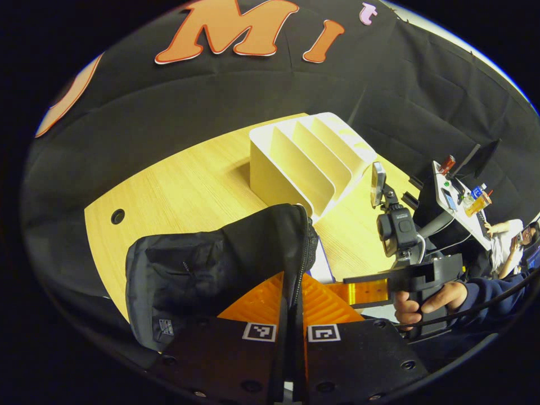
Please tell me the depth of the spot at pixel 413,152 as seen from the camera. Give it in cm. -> 94.6 centimetres
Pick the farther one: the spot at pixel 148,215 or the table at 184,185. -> the table at 184,185
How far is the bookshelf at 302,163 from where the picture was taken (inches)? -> 17.1 inches
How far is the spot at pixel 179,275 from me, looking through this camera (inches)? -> 11.6 inches
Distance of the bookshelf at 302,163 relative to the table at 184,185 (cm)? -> 35.3 centimetres
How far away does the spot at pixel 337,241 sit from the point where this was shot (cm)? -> 45.2 centimetres
